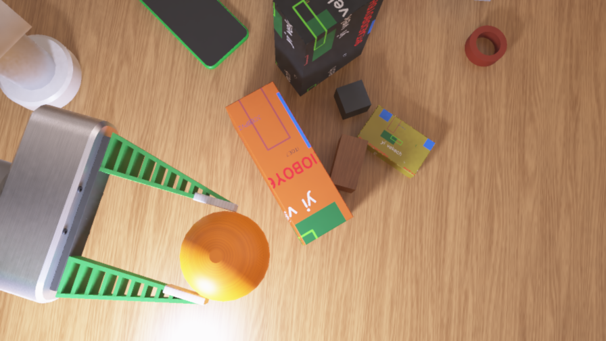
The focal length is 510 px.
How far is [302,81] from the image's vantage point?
23.56 inches

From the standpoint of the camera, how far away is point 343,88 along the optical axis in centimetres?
62.8

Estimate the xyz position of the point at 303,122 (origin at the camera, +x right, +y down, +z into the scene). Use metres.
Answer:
(0.000, -0.062, 0.655)

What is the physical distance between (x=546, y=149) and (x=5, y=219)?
2.000 ft

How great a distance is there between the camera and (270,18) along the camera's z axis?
673 mm

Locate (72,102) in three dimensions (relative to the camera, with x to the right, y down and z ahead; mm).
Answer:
(-291, -86, 647)

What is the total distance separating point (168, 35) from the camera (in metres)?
0.66

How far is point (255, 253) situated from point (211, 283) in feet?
0.12

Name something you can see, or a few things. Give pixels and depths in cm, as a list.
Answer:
- box [288,163]: 55.0 cm
- block [347,162]: 60.6 cm
- cube [352,99]: 62.7 cm

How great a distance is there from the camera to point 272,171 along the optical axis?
548 mm

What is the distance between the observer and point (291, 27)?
1.615 feet

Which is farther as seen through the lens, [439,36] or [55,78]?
[439,36]

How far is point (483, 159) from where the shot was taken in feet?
2.16

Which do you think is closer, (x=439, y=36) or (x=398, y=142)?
(x=398, y=142)

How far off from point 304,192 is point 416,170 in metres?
0.16

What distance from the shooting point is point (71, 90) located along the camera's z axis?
0.63m

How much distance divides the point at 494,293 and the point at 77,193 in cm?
49.4

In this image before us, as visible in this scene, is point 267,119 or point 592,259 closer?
point 267,119
